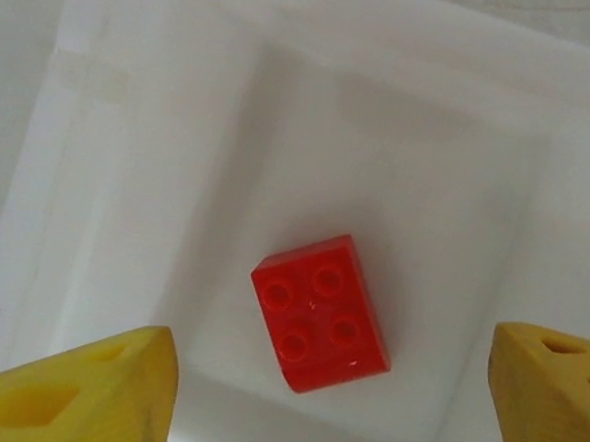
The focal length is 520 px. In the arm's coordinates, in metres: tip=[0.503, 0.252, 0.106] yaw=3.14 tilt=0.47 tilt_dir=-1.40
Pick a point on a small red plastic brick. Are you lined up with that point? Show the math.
Small red plastic brick: pixel (310, 289)
Spot straight below the gripper: (348, 275)
Gap right in the image ≈ -0.012 m
Gap up in the image ≈ -0.005 m
Image right, in the arm's axes = (cos(yaw), sin(yaw)) = (cos(3.14), sin(3.14)) = (-1.000, 0.002)
Image up, in the arm's axes = (-sin(yaw), cos(yaw)) = (-0.002, -1.000)
Move = gap right × image right + gap up × image up = -0.012 × (-1.000, 0.002) + (-0.005) × (-0.002, -1.000) = (0.012, 0.005) m
Goal = tip + move = (0.503, 0.252) + (0.012, 0.005) = (0.515, 0.257) m
Distance to move = √(0.012² + 0.005²) = 0.013 m
Lined up (within 0.02 m)? 0.013 < 0.02, so yes
